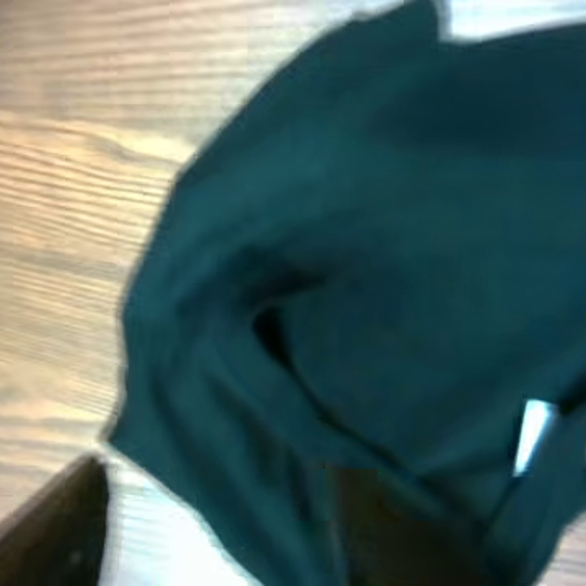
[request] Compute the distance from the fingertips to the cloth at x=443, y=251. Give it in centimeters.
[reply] 18.9 centimetres.
